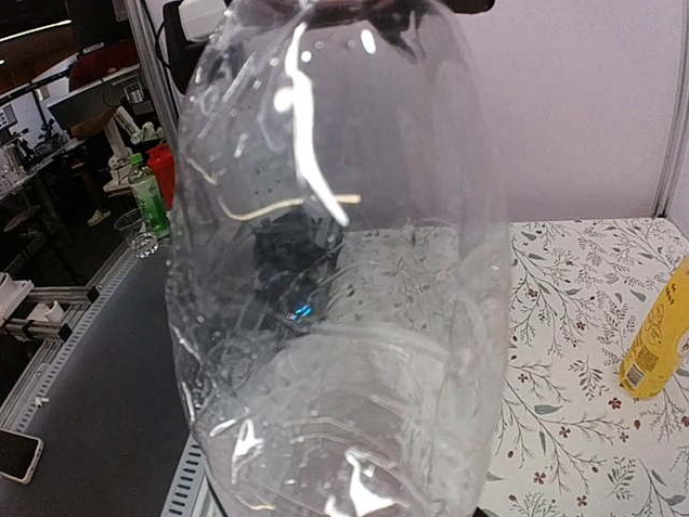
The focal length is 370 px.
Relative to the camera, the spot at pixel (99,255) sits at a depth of 2411 mm.
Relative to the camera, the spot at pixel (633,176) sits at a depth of 595 mm.
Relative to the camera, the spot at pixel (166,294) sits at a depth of 640 mm.
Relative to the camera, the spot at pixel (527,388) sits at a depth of 381 mm.
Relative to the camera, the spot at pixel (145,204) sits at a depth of 761 mm.
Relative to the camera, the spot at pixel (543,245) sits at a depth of 580 mm.
